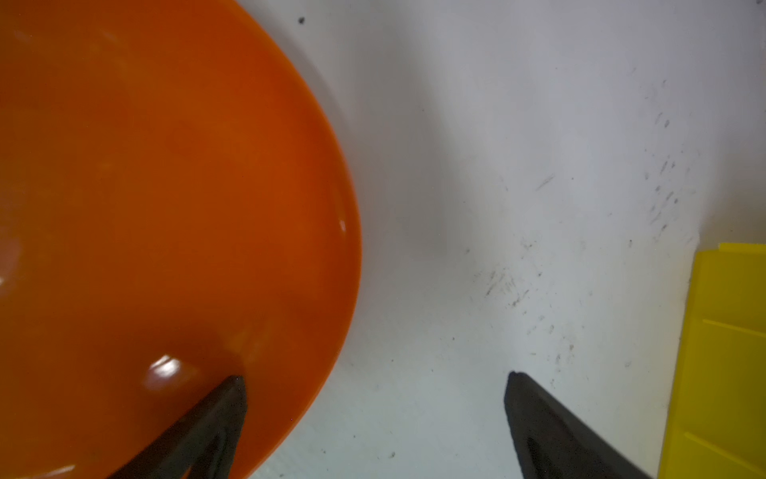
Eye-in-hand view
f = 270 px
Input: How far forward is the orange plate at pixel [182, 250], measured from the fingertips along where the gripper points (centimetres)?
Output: 1.2
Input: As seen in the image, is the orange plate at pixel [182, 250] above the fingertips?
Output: Yes
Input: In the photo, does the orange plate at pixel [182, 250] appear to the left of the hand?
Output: Yes
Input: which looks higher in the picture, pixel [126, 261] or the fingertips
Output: Pixel [126, 261]
